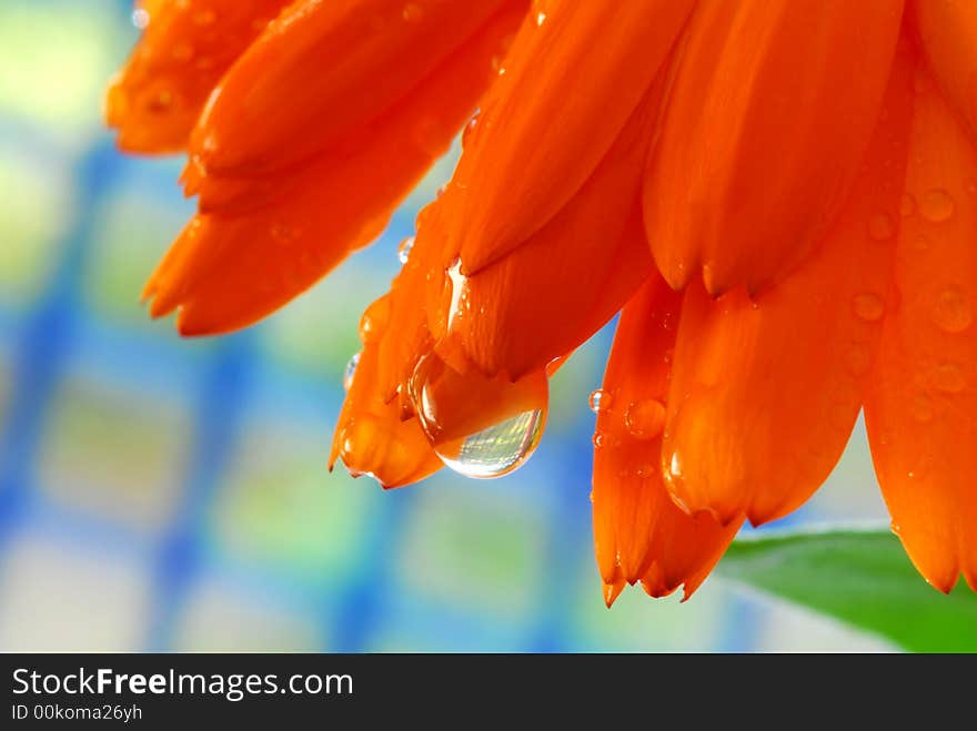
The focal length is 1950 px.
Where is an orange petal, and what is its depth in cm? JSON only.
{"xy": [786, 355], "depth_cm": 6.2}
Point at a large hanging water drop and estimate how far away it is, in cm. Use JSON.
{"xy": [479, 417], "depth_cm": 6.6}
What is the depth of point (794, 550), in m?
0.096
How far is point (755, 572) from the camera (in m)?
0.096
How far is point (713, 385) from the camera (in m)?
0.062
